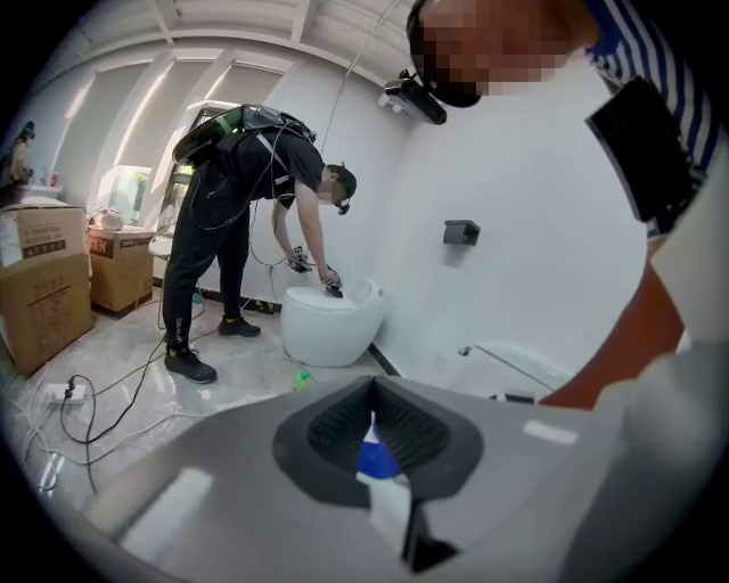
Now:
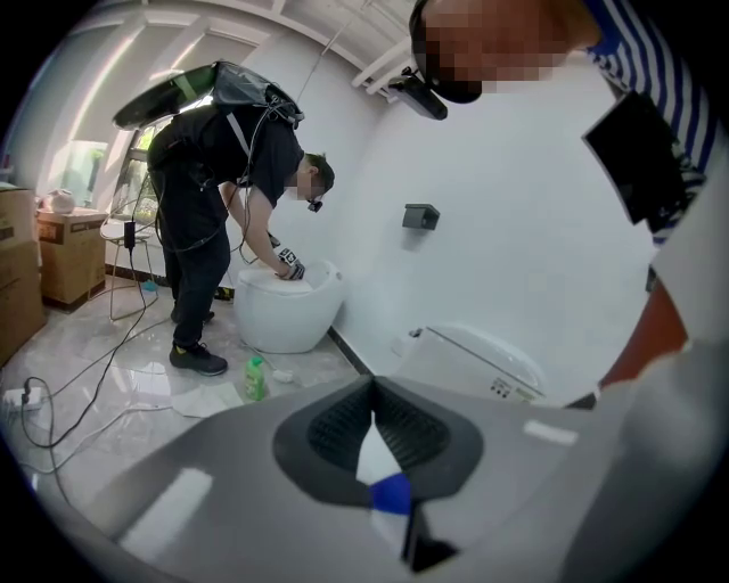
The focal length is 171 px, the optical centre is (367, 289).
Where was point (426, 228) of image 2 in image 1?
[467, 243]
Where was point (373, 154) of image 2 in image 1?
[406, 171]
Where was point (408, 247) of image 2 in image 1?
[450, 263]
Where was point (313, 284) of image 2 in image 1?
[357, 301]
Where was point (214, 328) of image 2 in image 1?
[260, 340]
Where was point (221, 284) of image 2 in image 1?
[263, 297]
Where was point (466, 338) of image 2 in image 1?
[515, 357]
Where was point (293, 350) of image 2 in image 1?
[335, 364]
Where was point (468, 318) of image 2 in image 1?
[513, 335]
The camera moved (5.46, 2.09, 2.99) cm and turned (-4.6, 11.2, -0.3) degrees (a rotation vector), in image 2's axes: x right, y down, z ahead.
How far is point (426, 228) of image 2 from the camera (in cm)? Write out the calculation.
In image 1: (467, 243)
Lens distortion: too large to triangulate
Depth by eye ≈ 90.4 cm
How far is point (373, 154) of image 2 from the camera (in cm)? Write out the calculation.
In image 1: (406, 171)
Lens distortion: too large to triangulate
Depth by eye ≈ 144.8 cm
